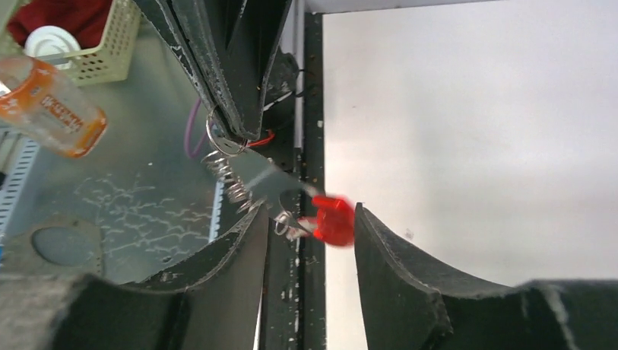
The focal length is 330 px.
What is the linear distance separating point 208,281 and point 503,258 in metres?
0.45

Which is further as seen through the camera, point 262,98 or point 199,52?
point 262,98

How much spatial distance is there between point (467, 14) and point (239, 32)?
2.025 ft

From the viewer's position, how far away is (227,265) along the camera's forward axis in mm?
83

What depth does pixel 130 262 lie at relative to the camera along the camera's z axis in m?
0.46

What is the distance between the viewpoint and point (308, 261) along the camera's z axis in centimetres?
44.2

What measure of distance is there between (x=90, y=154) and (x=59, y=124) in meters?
0.08

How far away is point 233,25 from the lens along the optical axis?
0.13 m

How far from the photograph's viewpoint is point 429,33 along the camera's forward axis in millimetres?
593

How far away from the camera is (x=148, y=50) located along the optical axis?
2.144 ft

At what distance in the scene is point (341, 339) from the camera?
0.40m

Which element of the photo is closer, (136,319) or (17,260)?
(136,319)

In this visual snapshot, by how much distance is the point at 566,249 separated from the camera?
0.41m

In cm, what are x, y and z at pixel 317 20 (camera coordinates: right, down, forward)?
(1.7, -30.1, 64.1)

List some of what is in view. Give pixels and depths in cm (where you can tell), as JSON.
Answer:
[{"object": "orange-labelled bottle", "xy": [45, 97], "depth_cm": 45.7}, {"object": "mesh basket", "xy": [80, 39]}, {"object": "grey metal strip", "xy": [267, 180]}]

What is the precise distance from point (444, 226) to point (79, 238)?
0.53m

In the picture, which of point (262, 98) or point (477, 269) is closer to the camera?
point (262, 98)

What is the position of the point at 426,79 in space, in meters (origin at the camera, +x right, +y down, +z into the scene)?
(0.198, -0.161, 0.549)
